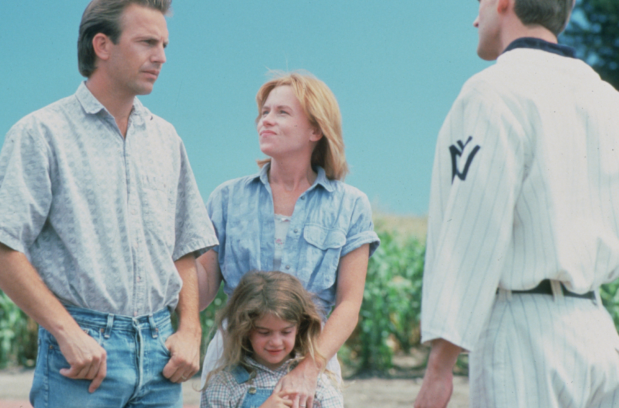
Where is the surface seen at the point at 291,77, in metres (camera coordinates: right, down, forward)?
(-0.07, -0.48, 2.94)

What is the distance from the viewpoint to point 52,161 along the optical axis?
2288 millimetres

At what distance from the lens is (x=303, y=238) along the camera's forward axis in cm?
282

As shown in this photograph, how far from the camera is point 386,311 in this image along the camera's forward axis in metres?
8.25

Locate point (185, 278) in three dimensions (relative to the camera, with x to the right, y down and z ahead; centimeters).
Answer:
(-43, 26, 267)

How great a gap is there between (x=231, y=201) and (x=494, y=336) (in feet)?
4.14

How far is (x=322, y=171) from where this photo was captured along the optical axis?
118 inches

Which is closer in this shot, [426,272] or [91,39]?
[426,272]

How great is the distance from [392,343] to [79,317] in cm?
688

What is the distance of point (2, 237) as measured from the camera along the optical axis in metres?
2.15

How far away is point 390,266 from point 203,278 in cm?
563

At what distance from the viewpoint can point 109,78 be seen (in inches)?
96.3

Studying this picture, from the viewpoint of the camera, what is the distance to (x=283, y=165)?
2935 mm

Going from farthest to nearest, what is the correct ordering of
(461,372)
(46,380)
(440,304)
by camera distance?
(461,372) → (46,380) → (440,304)

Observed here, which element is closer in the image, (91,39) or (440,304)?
(440,304)

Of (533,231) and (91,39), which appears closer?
(533,231)

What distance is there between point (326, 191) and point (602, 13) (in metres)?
15.6

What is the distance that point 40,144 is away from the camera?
225 cm

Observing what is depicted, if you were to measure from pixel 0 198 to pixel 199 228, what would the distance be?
71 centimetres

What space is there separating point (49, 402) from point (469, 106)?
4.78 ft

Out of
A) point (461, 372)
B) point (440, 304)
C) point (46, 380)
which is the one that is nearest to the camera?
point (440, 304)

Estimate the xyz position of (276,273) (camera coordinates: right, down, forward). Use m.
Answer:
(-0.11, 0.24, 2.71)

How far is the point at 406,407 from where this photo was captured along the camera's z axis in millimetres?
7276
